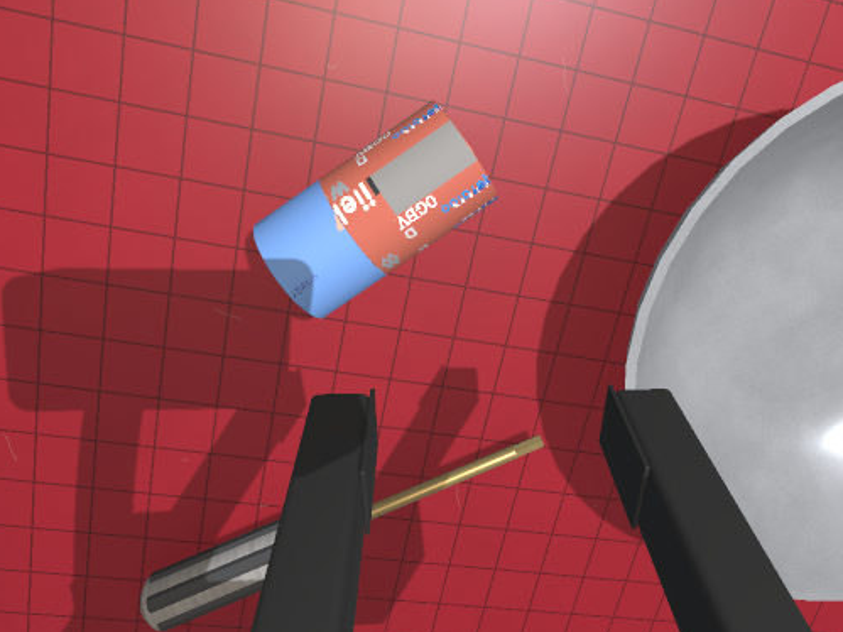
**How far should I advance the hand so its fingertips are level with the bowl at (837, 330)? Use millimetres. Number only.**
82

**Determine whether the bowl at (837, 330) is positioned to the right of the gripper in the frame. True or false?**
true

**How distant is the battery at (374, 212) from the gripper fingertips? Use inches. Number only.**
2.4

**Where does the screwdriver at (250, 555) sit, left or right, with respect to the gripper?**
left

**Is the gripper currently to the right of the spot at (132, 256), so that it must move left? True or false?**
true

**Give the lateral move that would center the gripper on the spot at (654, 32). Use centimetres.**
right: 5.8

